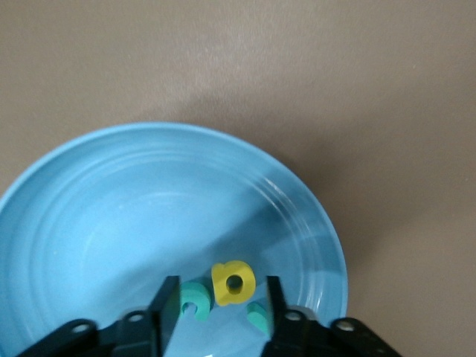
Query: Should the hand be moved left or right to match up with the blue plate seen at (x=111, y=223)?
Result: Left.
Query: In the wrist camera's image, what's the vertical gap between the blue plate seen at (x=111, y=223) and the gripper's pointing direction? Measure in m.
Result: Up: 0.038 metres.
